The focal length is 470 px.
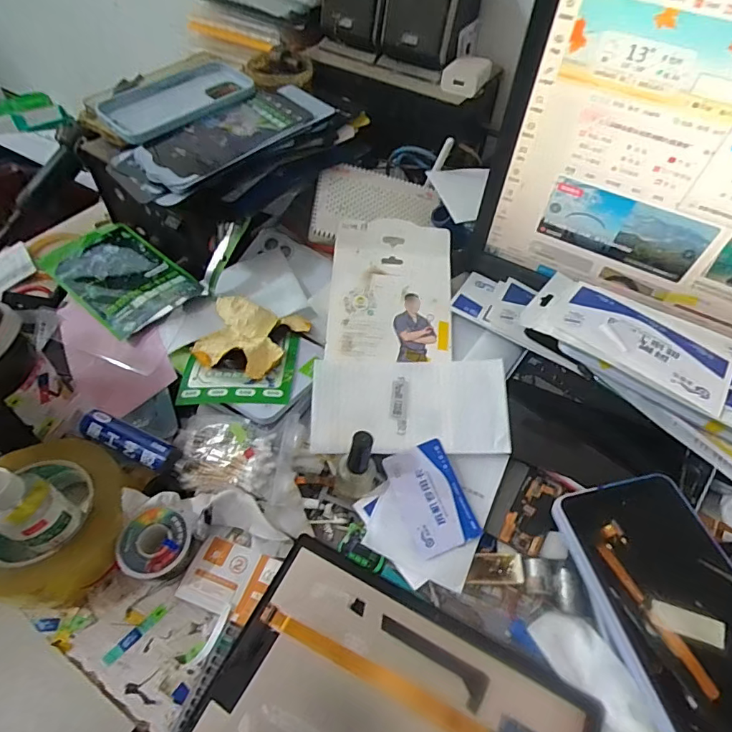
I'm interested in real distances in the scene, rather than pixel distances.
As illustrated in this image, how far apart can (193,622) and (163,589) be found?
1.43 inches

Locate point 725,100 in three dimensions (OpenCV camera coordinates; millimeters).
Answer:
(233, -172, 302)

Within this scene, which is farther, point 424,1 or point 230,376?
point 424,1

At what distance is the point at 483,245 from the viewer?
1.572 feet

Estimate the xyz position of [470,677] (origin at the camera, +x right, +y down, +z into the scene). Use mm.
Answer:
(72, 215, 322)

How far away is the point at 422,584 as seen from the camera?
14.09 inches

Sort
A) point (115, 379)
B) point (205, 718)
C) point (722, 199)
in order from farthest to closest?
point (115, 379) > point (722, 199) > point (205, 718)

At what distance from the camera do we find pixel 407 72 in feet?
1.793

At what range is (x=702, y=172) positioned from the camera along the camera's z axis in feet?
1.104

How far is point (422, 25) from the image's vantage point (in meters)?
0.506

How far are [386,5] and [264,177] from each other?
0.260 m

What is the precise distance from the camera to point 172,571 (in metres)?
0.367

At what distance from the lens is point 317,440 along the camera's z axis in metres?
0.404

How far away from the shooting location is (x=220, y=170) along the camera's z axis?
1.417ft

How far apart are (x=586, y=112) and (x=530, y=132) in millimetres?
44

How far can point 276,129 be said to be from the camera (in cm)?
46.6

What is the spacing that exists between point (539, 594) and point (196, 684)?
255mm

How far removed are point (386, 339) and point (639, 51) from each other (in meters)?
0.278

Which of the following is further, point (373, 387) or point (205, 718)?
point (373, 387)

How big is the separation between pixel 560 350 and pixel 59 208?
0.660 metres

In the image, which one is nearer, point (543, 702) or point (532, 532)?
point (543, 702)

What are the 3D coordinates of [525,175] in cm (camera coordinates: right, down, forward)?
(13.9, -16.6, 40.8)

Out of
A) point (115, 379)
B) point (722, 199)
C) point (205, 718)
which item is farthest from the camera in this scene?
point (115, 379)
